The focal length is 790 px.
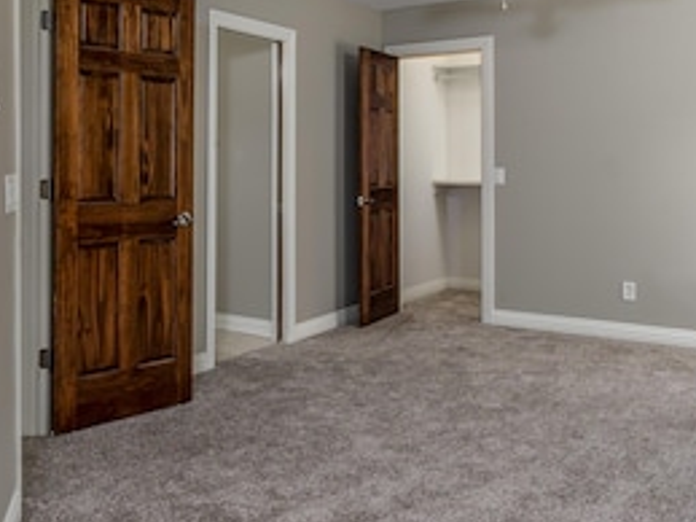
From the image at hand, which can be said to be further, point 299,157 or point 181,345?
point 299,157

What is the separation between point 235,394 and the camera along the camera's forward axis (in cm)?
412

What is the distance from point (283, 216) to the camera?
513 centimetres

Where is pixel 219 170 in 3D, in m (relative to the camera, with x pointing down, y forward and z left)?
(-0.66, 5.59, 0.95)

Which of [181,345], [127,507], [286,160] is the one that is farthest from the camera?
[286,160]

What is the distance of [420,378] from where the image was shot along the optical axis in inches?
177

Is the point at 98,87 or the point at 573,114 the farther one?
the point at 573,114

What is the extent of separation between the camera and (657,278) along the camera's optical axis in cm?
539

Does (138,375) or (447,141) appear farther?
(447,141)

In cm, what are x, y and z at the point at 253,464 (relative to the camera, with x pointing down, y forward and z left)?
(78, 318, 38)

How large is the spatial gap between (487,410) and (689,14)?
9.56ft

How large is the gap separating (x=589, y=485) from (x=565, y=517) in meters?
0.33

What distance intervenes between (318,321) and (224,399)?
1609 millimetres

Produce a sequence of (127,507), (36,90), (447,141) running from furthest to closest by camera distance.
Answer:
(447,141) → (36,90) → (127,507)

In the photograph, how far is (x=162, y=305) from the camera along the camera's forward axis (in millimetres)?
3844

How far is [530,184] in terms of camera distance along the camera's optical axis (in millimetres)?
5726

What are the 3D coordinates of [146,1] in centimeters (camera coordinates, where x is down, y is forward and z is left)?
(-124, 358, 97)

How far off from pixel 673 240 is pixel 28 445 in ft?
13.3

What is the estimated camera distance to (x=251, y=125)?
17.6ft

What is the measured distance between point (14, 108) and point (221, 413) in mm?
1863

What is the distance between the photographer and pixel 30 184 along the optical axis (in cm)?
338

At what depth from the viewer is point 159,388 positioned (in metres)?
3.85

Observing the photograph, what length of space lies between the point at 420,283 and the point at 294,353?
2.40 metres
